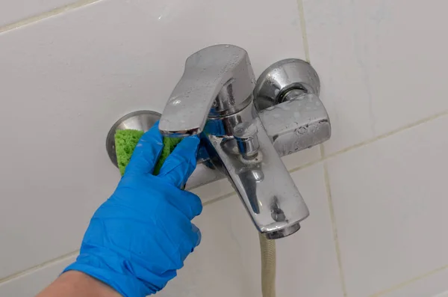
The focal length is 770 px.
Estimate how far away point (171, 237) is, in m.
0.65
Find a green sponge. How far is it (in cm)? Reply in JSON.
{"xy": [131, 144], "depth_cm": 67.5}
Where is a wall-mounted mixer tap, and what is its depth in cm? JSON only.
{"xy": [245, 129], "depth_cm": 62.5}
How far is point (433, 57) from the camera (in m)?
0.75
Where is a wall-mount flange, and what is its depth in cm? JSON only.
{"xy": [284, 82], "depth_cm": 71.1}
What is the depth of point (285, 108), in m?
0.69
